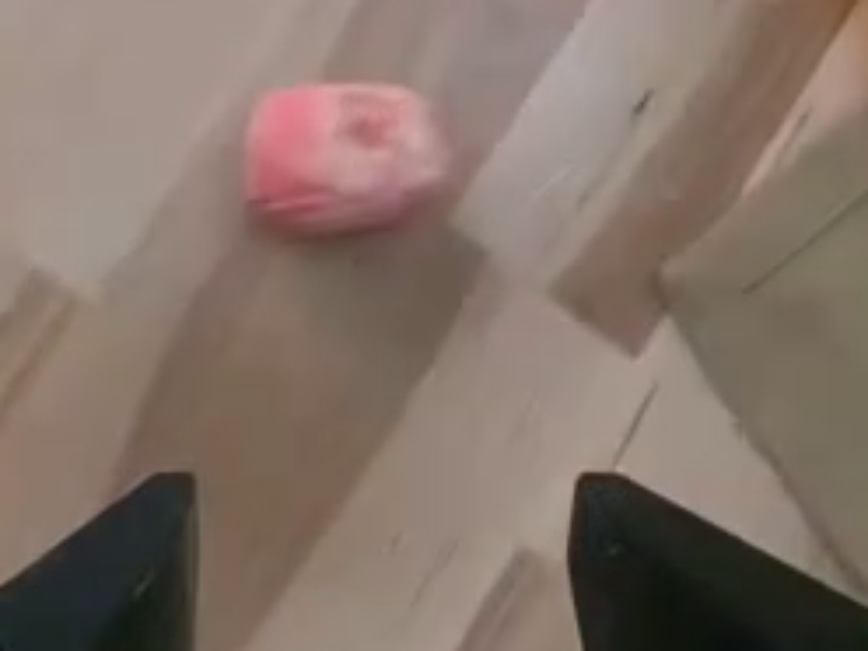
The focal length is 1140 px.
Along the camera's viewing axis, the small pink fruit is 181 mm out.
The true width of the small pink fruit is 23 mm.
